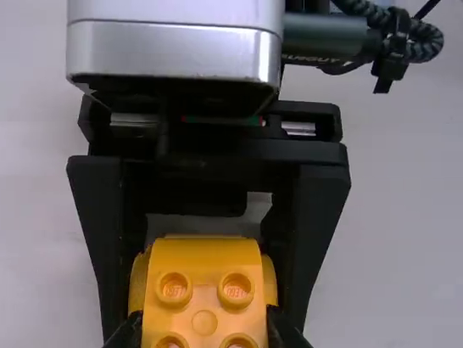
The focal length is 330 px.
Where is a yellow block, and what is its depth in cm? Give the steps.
Position in the image: (209, 288)
Opposite edges: (143, 321), (265, 321)
Size in pixels = 265 − 143 = 122 px
True size ≈ 3.2 cm
Depth = focal length × true size ÷ size in pixels = 330 × 3.2 ÷ 122 = 8.7 cm
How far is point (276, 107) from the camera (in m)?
0.12
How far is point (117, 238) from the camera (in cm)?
11.3
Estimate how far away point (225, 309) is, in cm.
8.7
